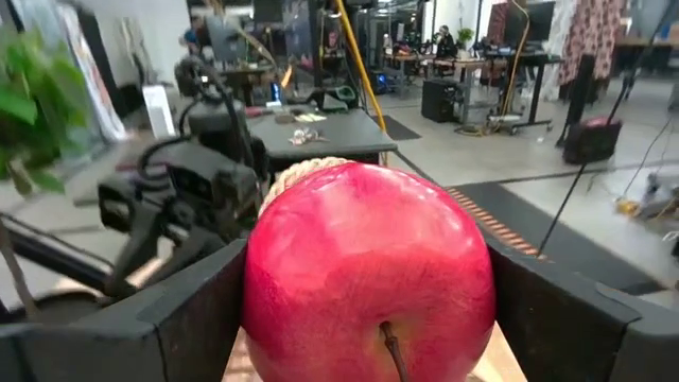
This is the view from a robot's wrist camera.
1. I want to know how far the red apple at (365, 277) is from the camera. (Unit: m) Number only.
0.08
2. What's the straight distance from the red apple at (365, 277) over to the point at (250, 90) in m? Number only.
3.77
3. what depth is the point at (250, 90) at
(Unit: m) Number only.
3.58
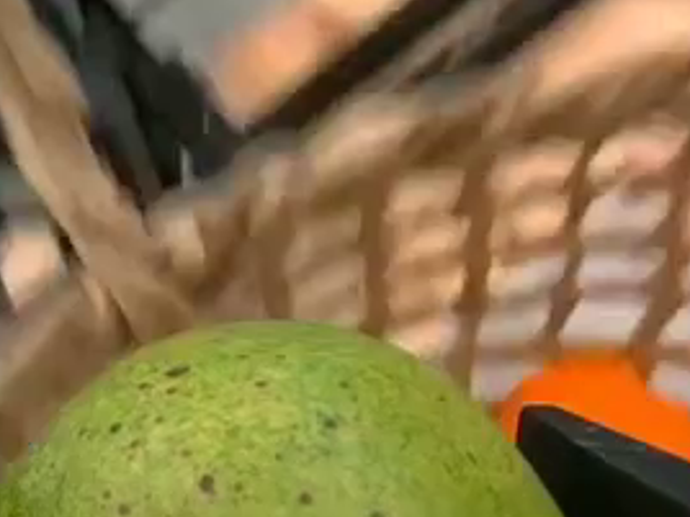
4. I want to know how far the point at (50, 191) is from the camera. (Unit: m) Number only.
0.13
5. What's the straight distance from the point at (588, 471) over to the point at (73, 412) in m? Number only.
0.06
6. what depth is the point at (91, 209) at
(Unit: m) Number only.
0.13
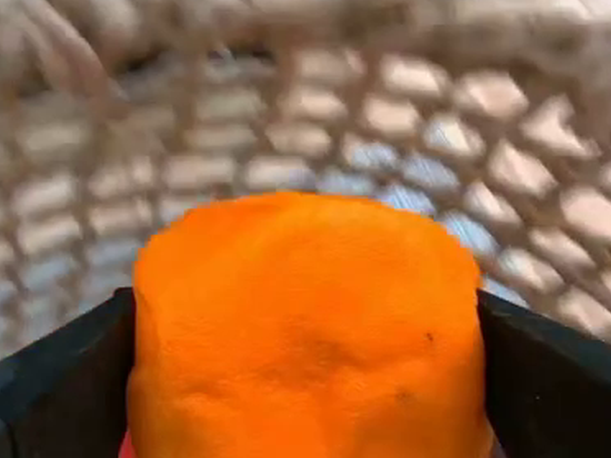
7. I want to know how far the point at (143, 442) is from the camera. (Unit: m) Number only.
0.09
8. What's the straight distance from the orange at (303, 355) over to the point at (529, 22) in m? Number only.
0.08
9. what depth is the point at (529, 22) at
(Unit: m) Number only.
0.11
